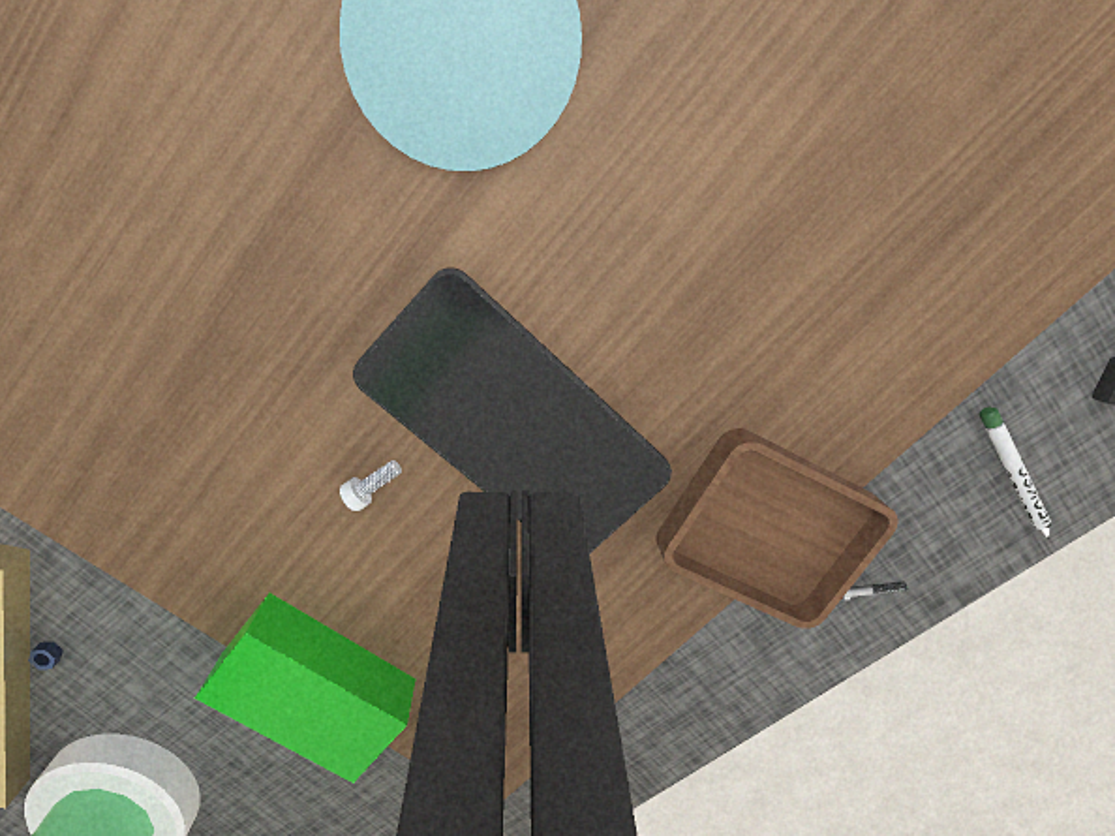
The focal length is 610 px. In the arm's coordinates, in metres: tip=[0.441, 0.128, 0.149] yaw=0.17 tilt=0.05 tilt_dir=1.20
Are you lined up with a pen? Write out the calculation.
Pen: at (1016, 468)
Spot straight below the gripper: (512, 367)
Offset right in the picture ≈ 0.249 m
Offset up in the picture ≈ -0.053 m
Picture right, in the arm's axes = (cos(yaw), sin(yaw)) = (cos(0.17), sin(0.17)) = (0.986, 0.169)
Picture up, in the arm's axes = (-sin(yaw), cos(yaw)) = (-0.169, 0.986)
Move = offset right × picture right + offset up × picture up = 0.249 × (0.986, 0.169) + (-0.053) × (-0.169, 0.986) = (0.254, -0.010) m
Goal = tip + move = (0.441, 0.128) + (0.254, -0.010) = (0.695, 0.118) m
Length of the move = √(0.254² + (-0.010)²) = 0.254 m
Lined up (within 0.02 m)? 0.254 ≥ 0.02, so no
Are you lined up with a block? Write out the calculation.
Block: at (310, 690)
Spot straight below the gripper: (512, 367)
Offset right in the picture ≈ -0.102 m
Offset up in the picture ≈ -0.161 m
Picture right, in the arm's axes = (cos(yaw), sin(yaw)) = (cos(0.17), sin(0.17)) = (0.986, 0.169)
Picture up, in the arm's axes = (-sin(yaw), cos(yaw)) = (-0.169, 0.986)
Move = offset right × picture right + offset up × picture up = -0.102 × (0.986, 0.169) + (-0.161) × (-0.169, 0.986) = (-0.073, -0.176) m
Goal = tip + move = (0.441, 0.128) + (-0.073, -0.176) = (0.368, -0.048) m
Length of the move = √((-0.073)² + (-0.176)²) = 0.191 m
Lined up (within 0.02 m)? 0.191 ≥ 0.02, so no
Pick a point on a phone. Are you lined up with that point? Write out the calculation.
Phone: at (507, 406)
Spot straight below the gripper: (512, 367)
Offset right in the picture ≈ -0.003 m
Offset up in the picture ≈ -0.019 m
Picture right, in the arm's axes = (cos(yaw), sin(yaw)) = (cos(0.17), sin(0.17)) = (0.986, 0.169)
Picture up, in the arm's axes = (-sin(yaw), cos(yaw)) = (-0.169, 0.986)
Move = offset right × picture right + offset up × picture up = -0.003 × (0.986, 0.169) + (-0.019) × (-0.169, 0.986) = (0.000, -0.019) m
Goal = tip + move = (0.441, 0.128) + (0.000, -0.019) = (0.441, 0.109) m
Length of the move = √(0.000² + (-0.019)²) = 0.019 m
Lined up (within 0.02 m)? 0.019 < 0.02, so yes
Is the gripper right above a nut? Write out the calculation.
Nut: at (45, 654)
Spot straight below the gripper: (512, 367)
Offset right in the picture ≈ -0.252 m
Offset up in the picture ≈ -0.162 m
Picture right, in the arm's axes = (cos(yaw), sin(yaw)) = (cos(0.17), sin(0.17)) = (0.986, 0.169)
Picture up, in the arm's axes = (-sin(yaw), cos(yaw)) = (-0.169, 0.986)
Move = offset right × picture right + offset up × picture up = -0.252 × (0.986, 0.169) + (-0.162) × (-0.169, 0.986) = (-0.221, -0.202) m
Goal = tip + move = (0.441, 0.128) + (-0.221, -0.202) = (0.220, -0.074) m
Length of the move = √((-0.221)² + (-0.202)²) = 0.299 m
Lined up (within 0.02 m)? 0.299 ≥ 0.02, so no
